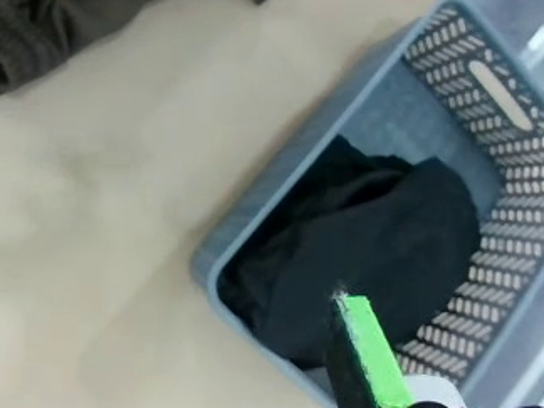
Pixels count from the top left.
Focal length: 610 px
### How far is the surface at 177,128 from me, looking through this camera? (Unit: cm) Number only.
49.9

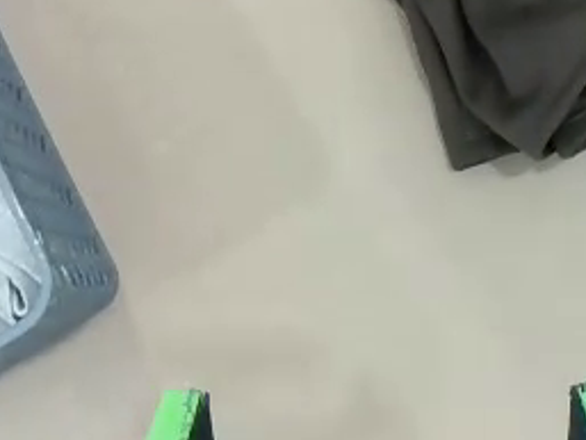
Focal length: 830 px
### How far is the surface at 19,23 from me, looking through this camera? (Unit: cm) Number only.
50.1

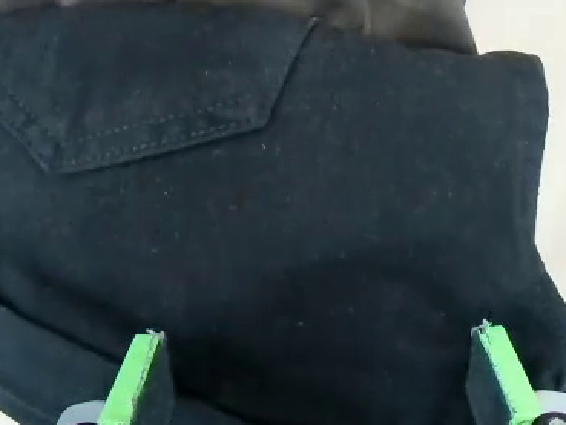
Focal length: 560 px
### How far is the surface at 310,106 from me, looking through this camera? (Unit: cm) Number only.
14.4

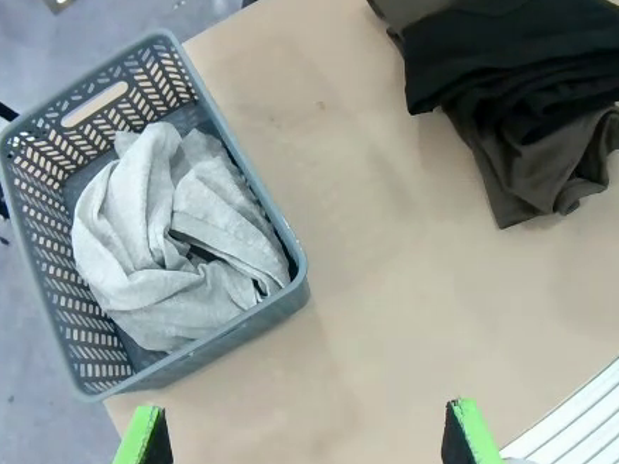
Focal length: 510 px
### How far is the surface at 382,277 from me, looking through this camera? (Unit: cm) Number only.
50.7

